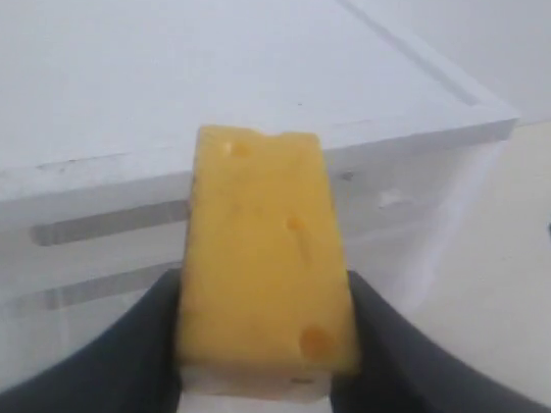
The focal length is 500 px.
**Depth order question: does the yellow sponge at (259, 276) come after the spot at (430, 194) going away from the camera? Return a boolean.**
False

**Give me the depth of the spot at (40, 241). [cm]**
23.8 cm or so.

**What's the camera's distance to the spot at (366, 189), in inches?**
Approximately 12.5 in.

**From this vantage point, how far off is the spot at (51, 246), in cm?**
Close to 24.4 cm.

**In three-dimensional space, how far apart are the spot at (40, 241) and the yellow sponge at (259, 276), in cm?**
The distance is about 17.5 cm.

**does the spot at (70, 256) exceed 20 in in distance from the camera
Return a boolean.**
False

